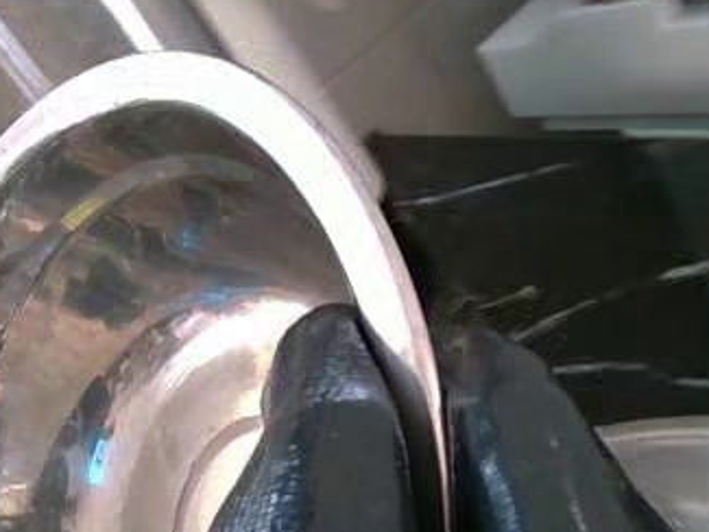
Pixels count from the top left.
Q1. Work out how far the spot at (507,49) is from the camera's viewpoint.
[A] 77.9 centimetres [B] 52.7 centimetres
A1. [B]

